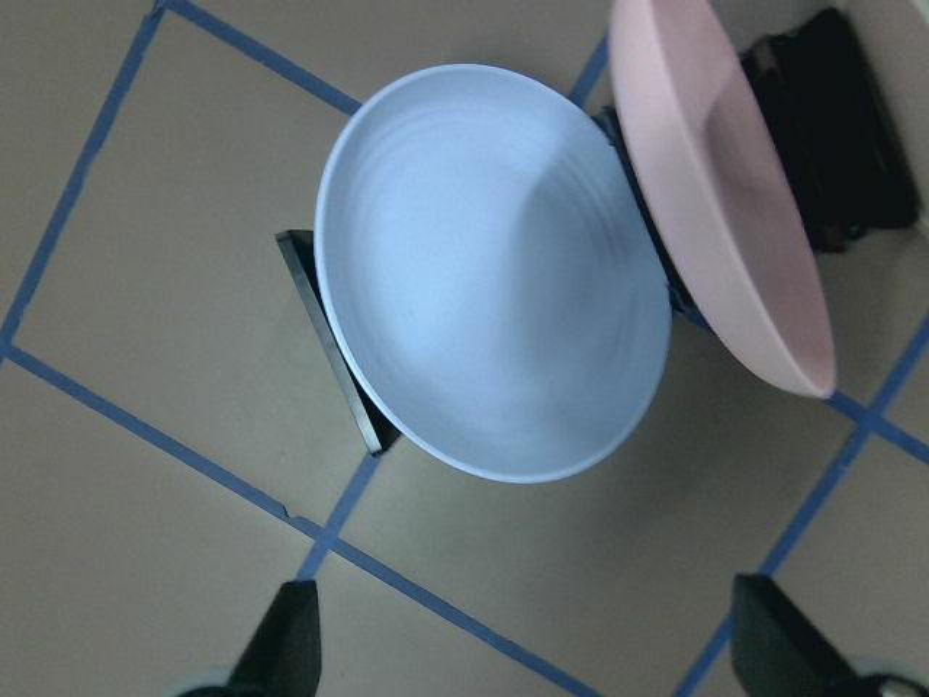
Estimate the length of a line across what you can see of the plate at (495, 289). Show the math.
Physical size ≈ 19.8 cm
Opposite edges: (407, 76), (567, 475)
Apparent size = √((567 - 407)² + (475 - 76)²) = 430 px
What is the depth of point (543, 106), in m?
0.340
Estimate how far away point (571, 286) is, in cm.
35.8
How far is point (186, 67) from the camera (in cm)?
39.5
